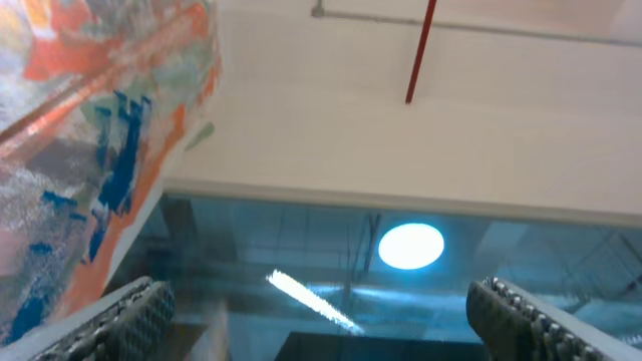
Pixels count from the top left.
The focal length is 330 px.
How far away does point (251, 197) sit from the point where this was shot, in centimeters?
128.3

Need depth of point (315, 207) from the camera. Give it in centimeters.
128.2

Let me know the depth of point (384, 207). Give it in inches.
51.0

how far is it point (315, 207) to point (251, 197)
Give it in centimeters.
25.5

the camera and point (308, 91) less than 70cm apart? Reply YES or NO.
NO

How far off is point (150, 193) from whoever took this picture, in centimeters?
115.5

